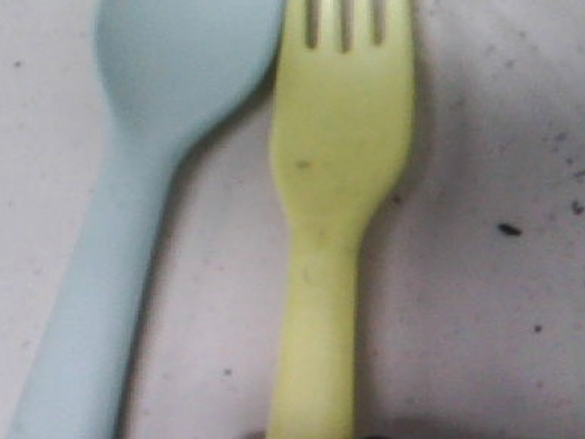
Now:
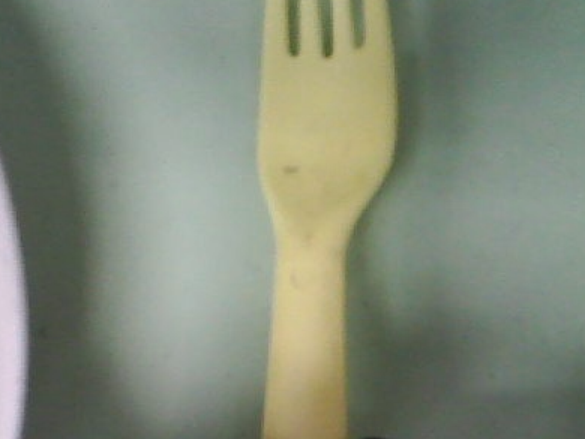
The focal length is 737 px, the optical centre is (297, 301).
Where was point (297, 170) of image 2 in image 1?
moved
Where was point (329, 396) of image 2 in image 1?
moved
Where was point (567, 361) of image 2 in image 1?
out of view
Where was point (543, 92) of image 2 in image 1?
out of view
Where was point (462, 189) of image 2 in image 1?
out of view
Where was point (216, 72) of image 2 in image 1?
out of view
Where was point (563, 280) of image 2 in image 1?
out of view
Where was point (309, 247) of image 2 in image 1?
moved
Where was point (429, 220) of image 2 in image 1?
out of view
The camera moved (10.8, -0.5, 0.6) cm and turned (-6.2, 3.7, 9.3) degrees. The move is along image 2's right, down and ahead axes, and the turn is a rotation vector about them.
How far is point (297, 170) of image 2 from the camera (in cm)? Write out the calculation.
In image 1: it moved, so can't triangulate
Depth by eye ~ 12.5 cm
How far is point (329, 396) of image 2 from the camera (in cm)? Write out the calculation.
In image 1: it moved, so can't triangulate
Depth by eye ~ 11.7 cm
